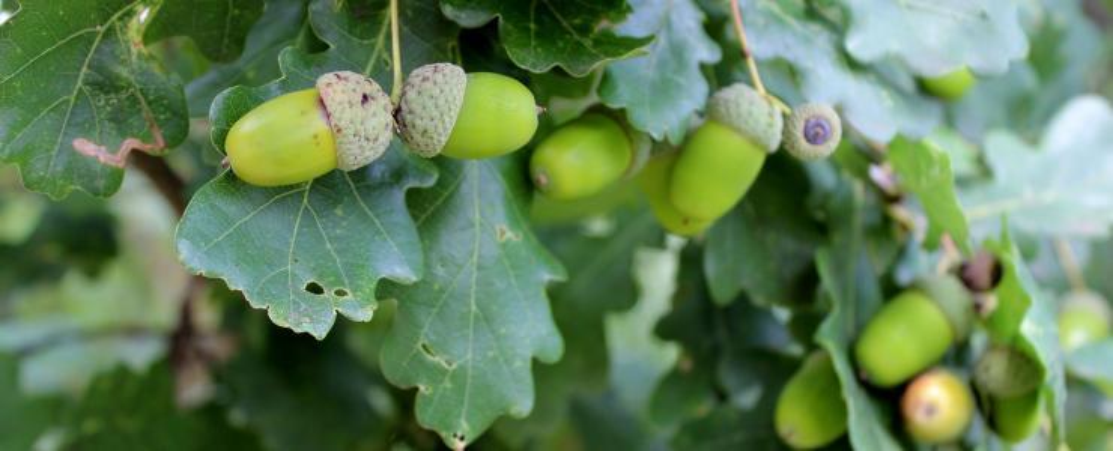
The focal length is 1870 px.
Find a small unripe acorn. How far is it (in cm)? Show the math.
Position in the image: (312, 131)
Endpoints: (229, 160), (390, 105)
Apparent size = √((390 - 229)² + (160 - 105)²) = 170 px
Physical size ≈ 2.9 cm
Depth = focal length · physical size / apparent size = 1870 · 2.9 / 170 = 31.9 cm
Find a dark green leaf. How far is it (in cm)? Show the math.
Position in the image: (307, 239)
Endpoints: (181, 254), (415, 230)
Apparent size = √((415 - 181)² + (254 - 230)²) = 235 px
Physical size ≈ 4.2 cm
Depth = focal length · physical size / apparent size = 1870 · 4.2 / 235 = 33.4 cm
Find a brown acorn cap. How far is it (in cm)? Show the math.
Position in the image: (357, 118)
Endpoints: (342, 71), (369, 163)
Apparent size = √((369 - 342)² + (163 - 71)²) = 96 px
Physical size ≈ 1.6 cm
Depth = focal length · physical size / apparent size = 1870 · 1.6 / 96 = 31.2 cm
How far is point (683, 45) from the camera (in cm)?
38.7
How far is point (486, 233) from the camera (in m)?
0.38
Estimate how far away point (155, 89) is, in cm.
35.4
